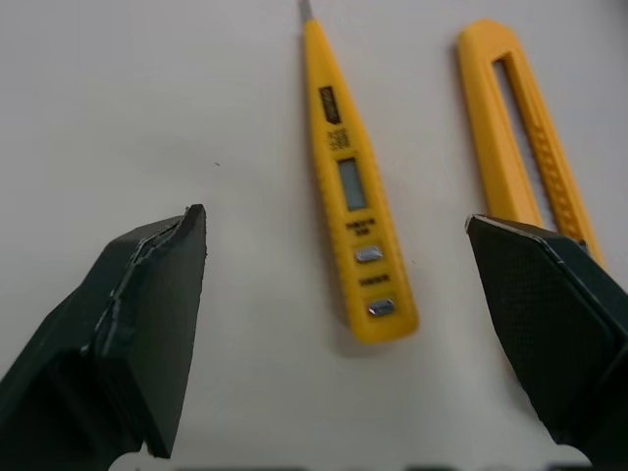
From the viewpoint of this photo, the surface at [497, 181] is 130 millimetres away.
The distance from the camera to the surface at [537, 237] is 70 millimetres.
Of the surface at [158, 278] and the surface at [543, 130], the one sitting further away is the surface at [543, 130].
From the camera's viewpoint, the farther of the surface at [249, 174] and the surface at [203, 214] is the surface at [249, 174].
